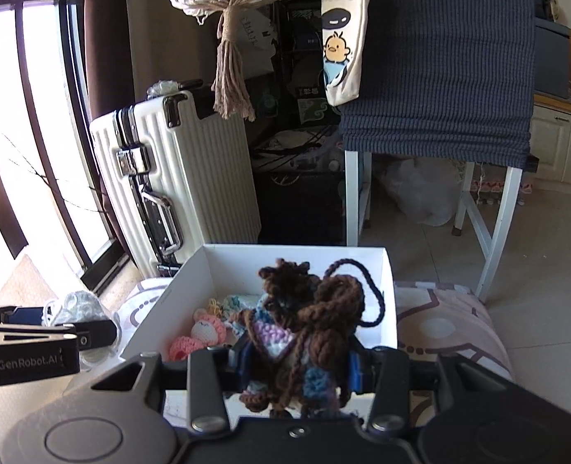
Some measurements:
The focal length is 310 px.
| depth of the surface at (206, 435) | 0.048m |
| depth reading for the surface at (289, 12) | 1.145m |
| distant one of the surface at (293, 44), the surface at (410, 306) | The surface at (293, 44) |
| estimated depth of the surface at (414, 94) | 0.440m |
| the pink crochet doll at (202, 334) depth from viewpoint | 0.401m |
